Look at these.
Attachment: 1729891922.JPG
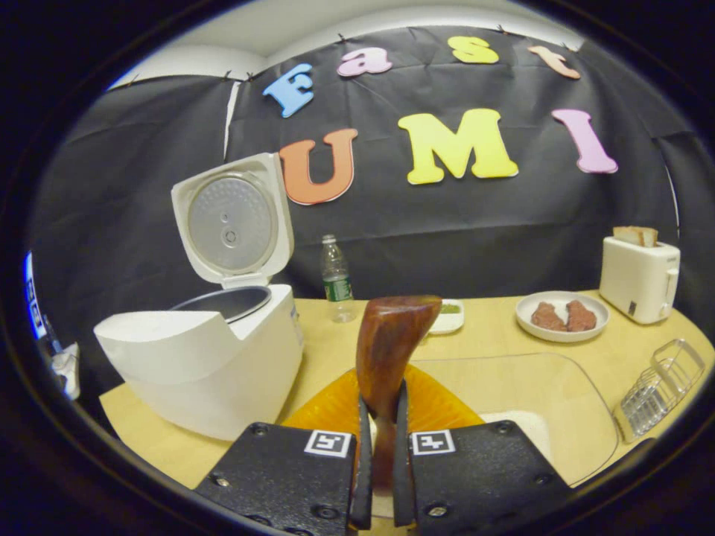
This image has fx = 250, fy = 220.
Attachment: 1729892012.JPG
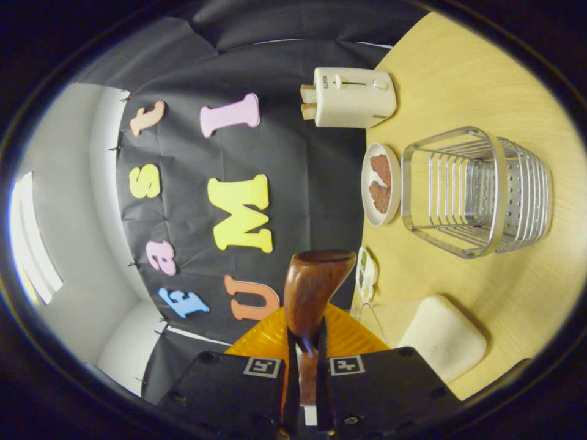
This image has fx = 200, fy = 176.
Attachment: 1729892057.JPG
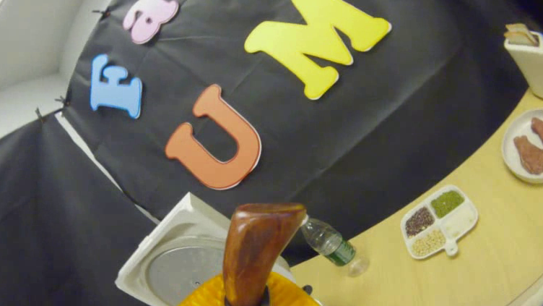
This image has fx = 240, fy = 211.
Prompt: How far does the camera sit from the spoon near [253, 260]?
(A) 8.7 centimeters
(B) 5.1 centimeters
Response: A

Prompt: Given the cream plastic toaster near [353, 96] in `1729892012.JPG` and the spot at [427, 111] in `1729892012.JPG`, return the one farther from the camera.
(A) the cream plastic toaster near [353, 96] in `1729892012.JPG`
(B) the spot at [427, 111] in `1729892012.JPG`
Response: A

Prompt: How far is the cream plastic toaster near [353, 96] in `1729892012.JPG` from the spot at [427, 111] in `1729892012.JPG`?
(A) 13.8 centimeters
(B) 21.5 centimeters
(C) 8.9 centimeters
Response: A

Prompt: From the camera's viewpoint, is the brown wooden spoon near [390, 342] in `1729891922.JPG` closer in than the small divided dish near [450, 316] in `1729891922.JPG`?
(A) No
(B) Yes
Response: B

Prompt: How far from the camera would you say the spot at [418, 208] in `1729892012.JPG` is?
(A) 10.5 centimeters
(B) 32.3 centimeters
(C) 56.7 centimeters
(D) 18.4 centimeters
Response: B

